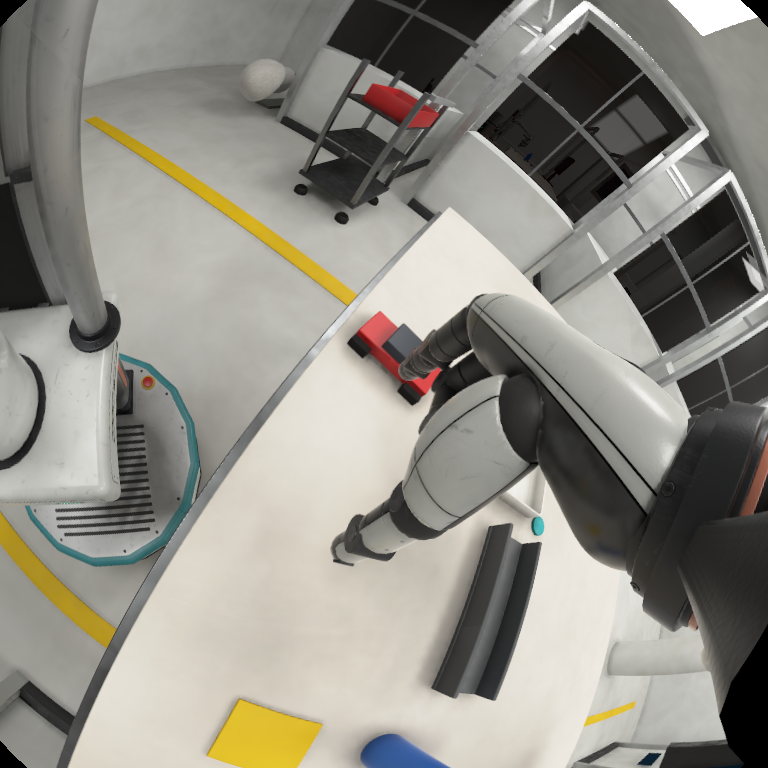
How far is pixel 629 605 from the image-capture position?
1.995 meters

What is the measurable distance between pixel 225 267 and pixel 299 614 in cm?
153.1

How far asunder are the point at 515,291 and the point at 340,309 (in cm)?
99.8

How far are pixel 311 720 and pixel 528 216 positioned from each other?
3032mm

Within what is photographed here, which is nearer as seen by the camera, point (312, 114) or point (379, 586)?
point (379, 586)

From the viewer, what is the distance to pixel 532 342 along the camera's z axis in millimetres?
103

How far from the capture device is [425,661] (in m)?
0.289

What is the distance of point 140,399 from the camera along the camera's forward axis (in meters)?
0.728

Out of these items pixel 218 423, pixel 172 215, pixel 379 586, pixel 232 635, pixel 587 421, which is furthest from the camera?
pixel 172 215

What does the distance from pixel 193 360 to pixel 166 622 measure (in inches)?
44.21

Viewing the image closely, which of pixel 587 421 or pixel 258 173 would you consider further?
pixel 258 173

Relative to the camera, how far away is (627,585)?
6.844 feet

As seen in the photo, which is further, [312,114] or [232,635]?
[312,114]

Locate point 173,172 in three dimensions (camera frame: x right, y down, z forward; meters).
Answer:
(-1.355, -1.361, 1.390)

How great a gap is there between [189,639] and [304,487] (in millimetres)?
213

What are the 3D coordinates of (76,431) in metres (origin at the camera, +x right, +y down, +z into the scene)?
(-0.394, 0.061, 0.265)

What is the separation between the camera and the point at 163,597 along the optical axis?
198 mm

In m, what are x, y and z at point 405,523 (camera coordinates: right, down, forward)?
(0.009, 0.060, 0.127)

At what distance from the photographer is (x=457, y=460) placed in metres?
0.104

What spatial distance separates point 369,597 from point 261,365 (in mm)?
1128

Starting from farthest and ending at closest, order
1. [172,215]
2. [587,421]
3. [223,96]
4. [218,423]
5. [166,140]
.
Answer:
1. [223,96]
2. [166,140]
3. [172,215]
4. [218,423]
5. [587,421]

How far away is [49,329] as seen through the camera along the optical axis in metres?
0.274

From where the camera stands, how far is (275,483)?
311mm
